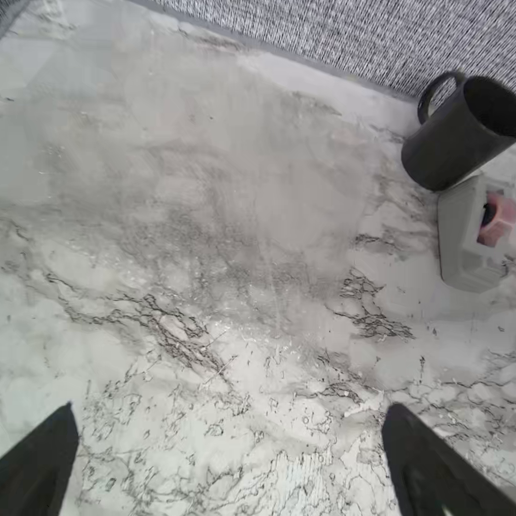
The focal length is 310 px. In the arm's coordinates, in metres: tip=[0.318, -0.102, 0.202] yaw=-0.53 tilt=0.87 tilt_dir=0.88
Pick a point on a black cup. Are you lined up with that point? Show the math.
Black cup: at (460, 132)
Going straight down, the gripper lands at: (181, 392)
Offset right in the picture ≈ 0.274 m
Offset up in the picture ≈ 0.235 m
Picture right, in the arm's axes = (cos(yaw), sin(yaw)) = (cos(-0.53), sin(-0.53)) = (0.863, -0.506)
Picture up, in the arm's axes = (-sin(yaw), cos(yaw)) = (0.506, 0.863)
Move = offset right × picture right + offset up × picture up = 0.274 × (0.863, -0.506) + 0.235 × (0.506, 0.863) = (0.355, 0.064) m
Goal = tip + move = (0.318, -0.102) + (0.355, 0.064) = (0.673, -0.038) m
Length of the move = √(0.355² + 0.064²) = 0.361 m
Lined up (within 0.02 m)? 0.361 ≥ 0.02, so no
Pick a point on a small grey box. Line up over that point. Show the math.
Small grey box: at (470, 242)
Going straight down, the gripper lands at: (181, 392)
Offset right in the picture ≈ 0.301 m
Offset up in the picture ≈ 0.138 m
Picture right, in the arm's axes = (cos(yaw), sin(yaw)) = (cos(-0.53), sin(-0.53)) = (0.863, -0.506)
Picture up, in the arm's axes = (-sin(yaw), cos(yaw)) = (0.506, 0.863)
Move = offset right × picture right + offset up × picture up = 0.301 × (0.863, -0.506) + 0.138 × (0.506, 0.863) = (0.330, -0.033) m
Goal = tip + move = (0.318, -0.102) + (0.330, -0.033) = (0.648, -0.135) m
Length of the move = √(0.330² + (-0.033)²) = 0.332 m
Lined up before moving (within 0.02 m)? 0.332 ≥ 0.02, so no
